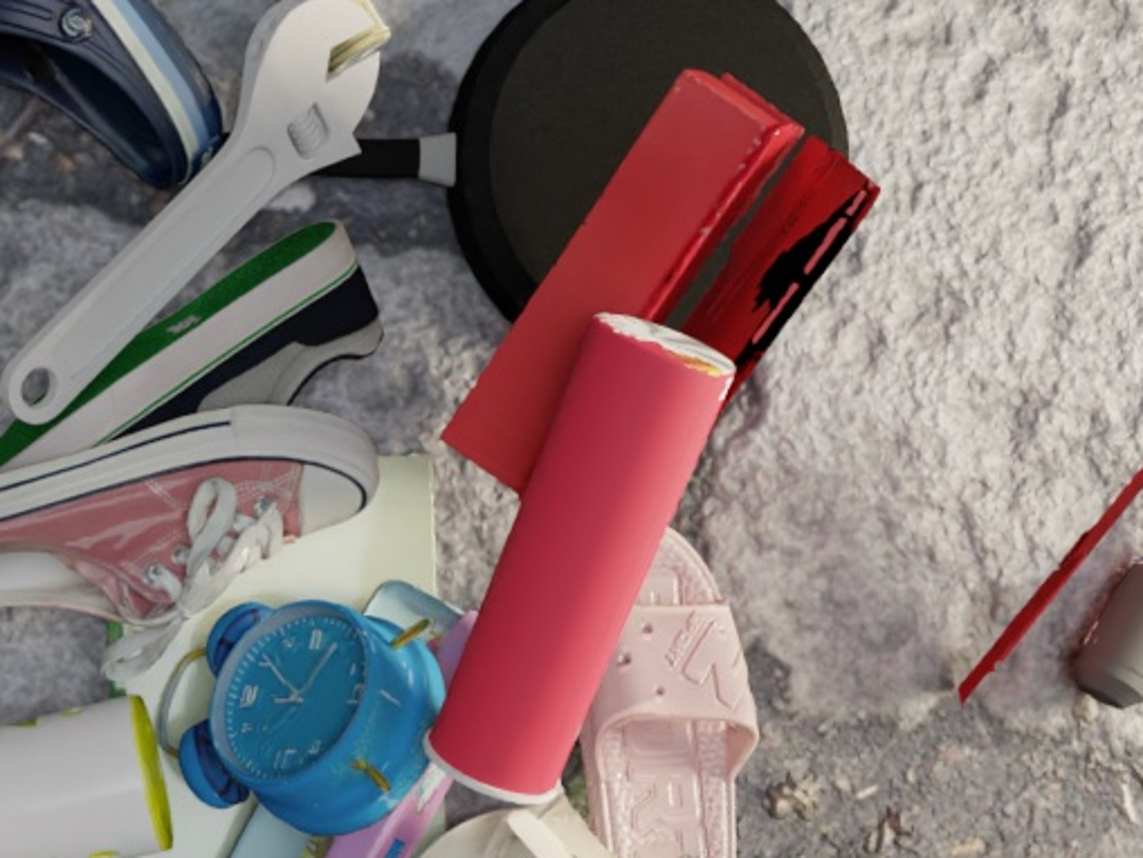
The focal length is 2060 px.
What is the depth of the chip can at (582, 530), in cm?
95.1
